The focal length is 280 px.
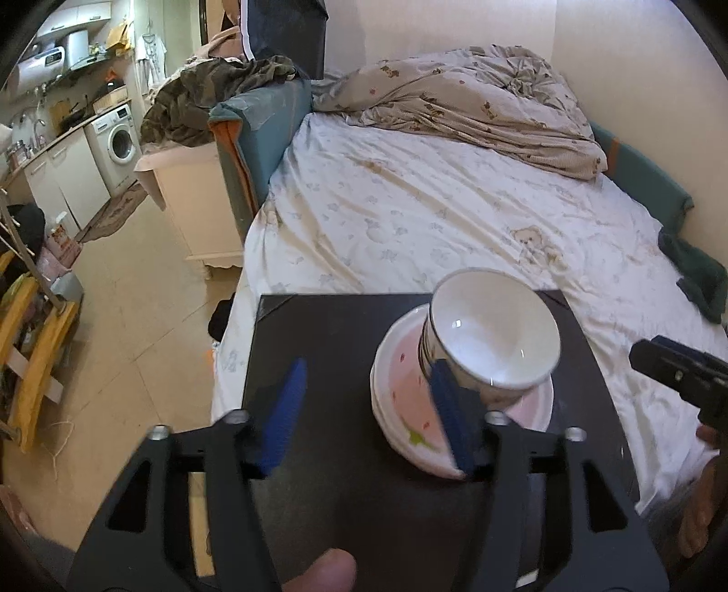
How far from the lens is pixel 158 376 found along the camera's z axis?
2.389 feet

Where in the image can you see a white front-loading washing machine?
[119, 142]

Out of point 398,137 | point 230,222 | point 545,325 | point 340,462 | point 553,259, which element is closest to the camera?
point 545,325

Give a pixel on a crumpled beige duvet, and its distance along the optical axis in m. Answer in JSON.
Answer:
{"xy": [460, 100], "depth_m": 0.844}

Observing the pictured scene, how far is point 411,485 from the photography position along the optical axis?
0.22 meters

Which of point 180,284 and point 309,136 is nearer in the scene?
point 309,136

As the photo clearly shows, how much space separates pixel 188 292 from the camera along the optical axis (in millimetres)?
976

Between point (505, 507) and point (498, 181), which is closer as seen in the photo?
point (505, 507)

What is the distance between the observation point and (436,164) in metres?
0.71

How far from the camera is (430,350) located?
19.3 centimetres

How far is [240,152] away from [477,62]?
135.8 cm

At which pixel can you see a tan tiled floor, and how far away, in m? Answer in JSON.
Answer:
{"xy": [150, 283], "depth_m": 1.005}

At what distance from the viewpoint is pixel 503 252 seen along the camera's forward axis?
18.21 inches

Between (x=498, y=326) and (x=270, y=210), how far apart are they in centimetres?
44.3

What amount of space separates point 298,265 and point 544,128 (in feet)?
3.45

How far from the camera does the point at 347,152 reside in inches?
28.22

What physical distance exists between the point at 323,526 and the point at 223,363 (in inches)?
8.86

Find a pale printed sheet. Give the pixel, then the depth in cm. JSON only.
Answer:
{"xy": [432, 214], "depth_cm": 53.0}

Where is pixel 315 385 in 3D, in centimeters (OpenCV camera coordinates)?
(-5.6, 10.2, 29.4)

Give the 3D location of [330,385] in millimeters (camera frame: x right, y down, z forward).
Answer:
(-39, 102, 294)

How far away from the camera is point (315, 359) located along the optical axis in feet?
1.03
